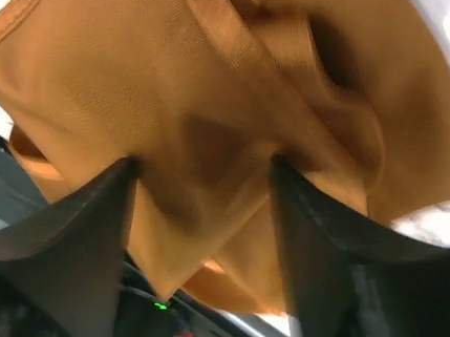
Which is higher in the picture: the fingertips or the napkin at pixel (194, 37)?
The napkin at pixel (194, 37).
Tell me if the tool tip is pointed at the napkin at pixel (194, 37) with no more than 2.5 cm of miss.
No.
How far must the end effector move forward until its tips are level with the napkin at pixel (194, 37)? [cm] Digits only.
0.6
